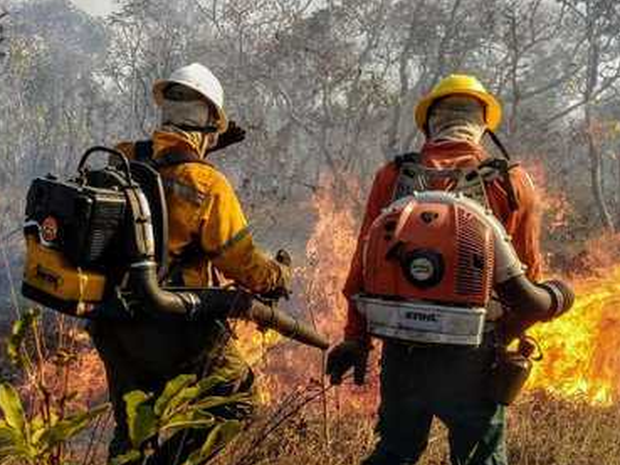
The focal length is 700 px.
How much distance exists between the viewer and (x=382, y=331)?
221 cm

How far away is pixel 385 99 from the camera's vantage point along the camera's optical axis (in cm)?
1844

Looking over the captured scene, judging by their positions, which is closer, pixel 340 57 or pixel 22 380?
pixel 22 380

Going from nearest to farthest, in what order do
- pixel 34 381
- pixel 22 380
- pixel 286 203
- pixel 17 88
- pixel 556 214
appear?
1. pixel 34 381
2. pixel 22 380
3. pixel 556 214
4. pixel 286 203
5. pixel 17 88

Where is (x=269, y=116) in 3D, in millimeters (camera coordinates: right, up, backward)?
(-1898, 5316, -31918)

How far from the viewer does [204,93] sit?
2.73 m

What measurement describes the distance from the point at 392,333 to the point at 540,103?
109 feet

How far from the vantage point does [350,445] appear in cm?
361

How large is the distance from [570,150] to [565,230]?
13230 millimetres

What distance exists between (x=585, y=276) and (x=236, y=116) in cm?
1593

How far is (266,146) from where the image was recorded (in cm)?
2181

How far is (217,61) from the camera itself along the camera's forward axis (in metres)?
27.0

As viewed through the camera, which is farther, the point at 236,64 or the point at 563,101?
the point at 563,101

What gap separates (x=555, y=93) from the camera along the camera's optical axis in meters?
34.6

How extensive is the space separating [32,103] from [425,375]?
29.9 m

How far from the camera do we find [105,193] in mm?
2200

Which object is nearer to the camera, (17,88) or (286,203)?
(286,203)

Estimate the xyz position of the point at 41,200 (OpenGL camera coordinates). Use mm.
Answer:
(-893, 106, -2236)

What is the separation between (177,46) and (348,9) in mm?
11842

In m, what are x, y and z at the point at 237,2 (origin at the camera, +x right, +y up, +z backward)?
(-2.50, 7.88, -23.65)

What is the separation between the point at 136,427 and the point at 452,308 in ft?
4.24

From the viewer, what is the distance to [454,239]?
2132 millimetres

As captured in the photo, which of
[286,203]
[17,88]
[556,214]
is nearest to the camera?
[556,214]
